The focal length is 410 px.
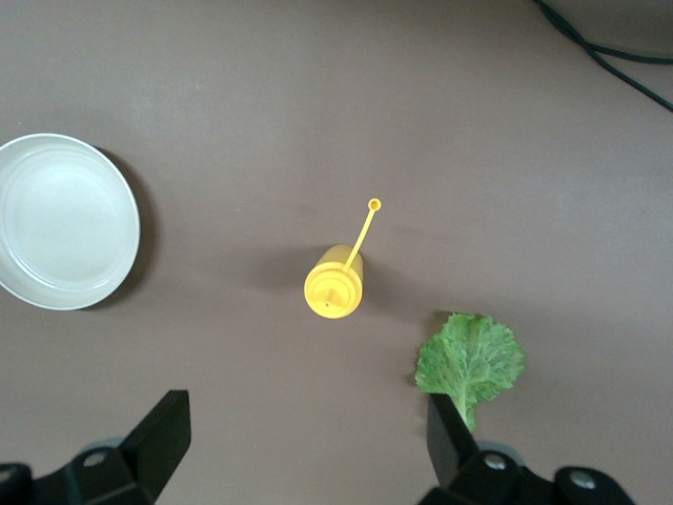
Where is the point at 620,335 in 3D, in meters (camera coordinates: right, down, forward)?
(0.324, 0.093, 0.463)

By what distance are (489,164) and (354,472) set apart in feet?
1.322

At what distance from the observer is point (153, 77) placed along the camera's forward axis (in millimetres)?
454

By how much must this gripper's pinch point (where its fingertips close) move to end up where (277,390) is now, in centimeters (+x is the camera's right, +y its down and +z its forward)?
(-6.5, 10.7, 33.2)

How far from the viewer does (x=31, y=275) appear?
482 millimetres

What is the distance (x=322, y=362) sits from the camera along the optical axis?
487mm

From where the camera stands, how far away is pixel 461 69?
435 millimetres

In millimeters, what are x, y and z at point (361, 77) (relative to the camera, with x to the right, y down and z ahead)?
(24, -193, 441)

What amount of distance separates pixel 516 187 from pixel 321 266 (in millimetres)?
254

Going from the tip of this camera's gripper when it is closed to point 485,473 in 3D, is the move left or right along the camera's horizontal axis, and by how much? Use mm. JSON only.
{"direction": "right", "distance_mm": 47}

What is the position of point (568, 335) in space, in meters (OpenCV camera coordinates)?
(0.265, 0.093, 0.467)

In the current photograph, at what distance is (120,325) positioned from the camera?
0.495 m

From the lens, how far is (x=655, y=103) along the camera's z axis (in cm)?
42.9

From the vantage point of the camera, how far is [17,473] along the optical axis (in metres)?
0.098

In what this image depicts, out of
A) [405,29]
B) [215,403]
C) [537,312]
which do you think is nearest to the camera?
[405,29]

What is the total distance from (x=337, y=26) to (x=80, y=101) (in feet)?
0.995

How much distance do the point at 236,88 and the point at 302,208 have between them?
0.151 metres

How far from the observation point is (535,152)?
0.442m

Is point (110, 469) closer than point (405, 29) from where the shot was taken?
Yes

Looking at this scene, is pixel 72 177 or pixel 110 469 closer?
pixel 110 469

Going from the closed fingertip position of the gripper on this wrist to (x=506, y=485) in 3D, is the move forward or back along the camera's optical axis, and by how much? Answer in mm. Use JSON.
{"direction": "back", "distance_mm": 68}

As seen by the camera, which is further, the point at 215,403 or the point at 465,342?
the point at 215,403

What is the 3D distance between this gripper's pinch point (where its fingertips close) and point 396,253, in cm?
31.7

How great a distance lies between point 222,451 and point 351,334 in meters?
0.227

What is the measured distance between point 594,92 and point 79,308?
0.622 meters

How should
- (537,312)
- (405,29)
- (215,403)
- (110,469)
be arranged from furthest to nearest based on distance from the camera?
1. (215,403)
2. (537,312)
3. (405,29)
4. (110,469)

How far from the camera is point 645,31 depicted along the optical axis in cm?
41.9
